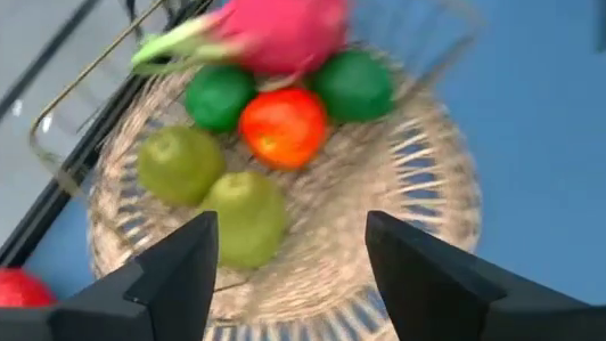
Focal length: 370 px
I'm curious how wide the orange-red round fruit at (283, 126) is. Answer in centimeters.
Somewhere near 7.4 centimeters.
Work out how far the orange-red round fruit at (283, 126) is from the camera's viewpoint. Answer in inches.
I'd say 12.4 inches.
